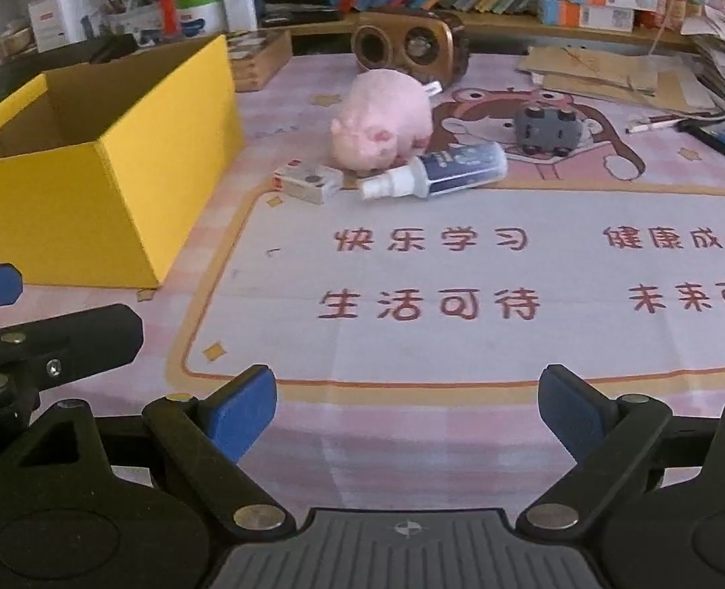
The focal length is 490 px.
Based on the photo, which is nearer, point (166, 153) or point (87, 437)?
point (87, 437)

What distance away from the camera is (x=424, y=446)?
0.23 m

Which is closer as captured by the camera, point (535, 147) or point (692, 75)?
point (535, 147)

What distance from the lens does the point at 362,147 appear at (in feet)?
1.23

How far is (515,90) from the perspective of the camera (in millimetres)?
527

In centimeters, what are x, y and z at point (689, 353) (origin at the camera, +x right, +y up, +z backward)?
(19.0, -3.9, -24.7)

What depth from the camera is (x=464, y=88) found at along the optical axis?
1.767 ft

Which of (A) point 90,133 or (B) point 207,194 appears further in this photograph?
(A) point 90,133

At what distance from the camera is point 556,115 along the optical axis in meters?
0.39

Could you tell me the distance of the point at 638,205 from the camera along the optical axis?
1.150ft

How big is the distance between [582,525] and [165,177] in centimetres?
34.3

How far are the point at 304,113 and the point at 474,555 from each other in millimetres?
523

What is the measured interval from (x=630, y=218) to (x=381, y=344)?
0.725 ft

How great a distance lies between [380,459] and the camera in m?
0.23

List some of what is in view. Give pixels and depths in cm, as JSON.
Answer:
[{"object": "printed desk mat", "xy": [511, 278], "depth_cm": 30.9}, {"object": "pink plush pig", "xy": [384, 127], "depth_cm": 37.1}, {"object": "grey toy car", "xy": [547, 129], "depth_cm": 39.8}, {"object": "spray bottle", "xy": [434, 174], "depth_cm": 35.7}, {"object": "open yellow cardboard box", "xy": [57, 204], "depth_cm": 28.3}]

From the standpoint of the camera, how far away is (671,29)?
0.56 metres

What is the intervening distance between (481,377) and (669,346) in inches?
4.61

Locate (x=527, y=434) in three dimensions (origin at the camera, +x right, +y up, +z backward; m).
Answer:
(0.080, -0.070, -0.231)
